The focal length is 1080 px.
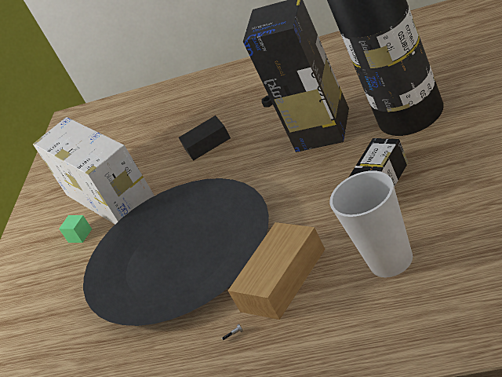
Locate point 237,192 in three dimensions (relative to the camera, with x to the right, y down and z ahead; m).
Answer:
(-0.018, 0.005, 1.389)

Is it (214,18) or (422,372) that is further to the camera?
(214,18)

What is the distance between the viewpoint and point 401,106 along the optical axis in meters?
1.334

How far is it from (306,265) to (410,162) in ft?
0.649

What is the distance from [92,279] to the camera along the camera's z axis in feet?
4.493

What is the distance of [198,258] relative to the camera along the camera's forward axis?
1335 mm

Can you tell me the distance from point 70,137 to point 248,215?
11.90 inches

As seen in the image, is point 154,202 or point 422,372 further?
point 154,202

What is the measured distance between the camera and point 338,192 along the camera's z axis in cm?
116.4

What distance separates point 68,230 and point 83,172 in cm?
9.9

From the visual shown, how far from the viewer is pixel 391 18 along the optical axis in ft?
4.149

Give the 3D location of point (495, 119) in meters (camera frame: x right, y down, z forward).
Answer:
(0.299, -0.084, 1.316)

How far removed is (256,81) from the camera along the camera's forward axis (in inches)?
63.24

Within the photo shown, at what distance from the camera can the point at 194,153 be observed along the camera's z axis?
1507mm

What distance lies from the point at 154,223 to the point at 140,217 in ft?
0.087

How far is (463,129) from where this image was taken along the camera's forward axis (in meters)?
1.325

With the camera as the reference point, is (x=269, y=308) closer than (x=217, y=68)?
Yes
